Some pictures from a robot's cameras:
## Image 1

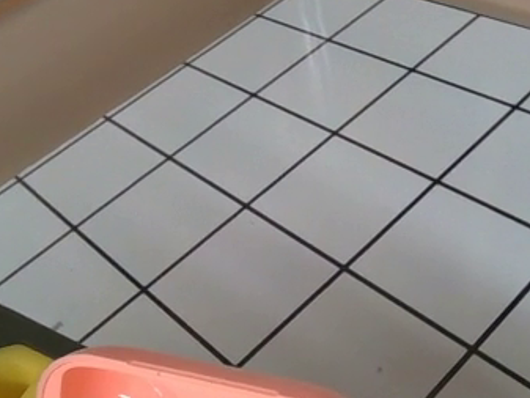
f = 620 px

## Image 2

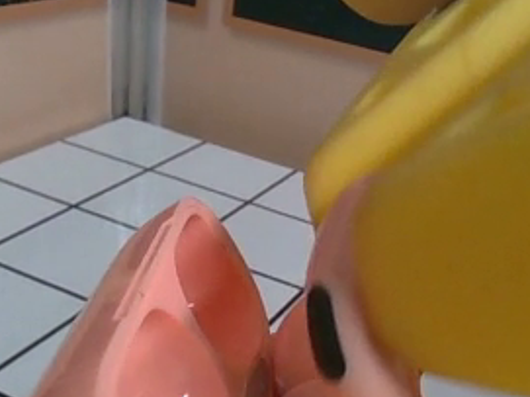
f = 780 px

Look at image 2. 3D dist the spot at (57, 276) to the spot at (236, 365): 0.456m.
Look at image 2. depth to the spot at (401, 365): 0.063m.
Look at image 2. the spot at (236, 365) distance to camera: 0.084m.
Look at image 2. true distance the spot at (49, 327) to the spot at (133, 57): 0.439m.
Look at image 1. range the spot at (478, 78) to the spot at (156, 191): 0.283m.
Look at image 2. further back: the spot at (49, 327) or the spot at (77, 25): The spot at (77, 25).
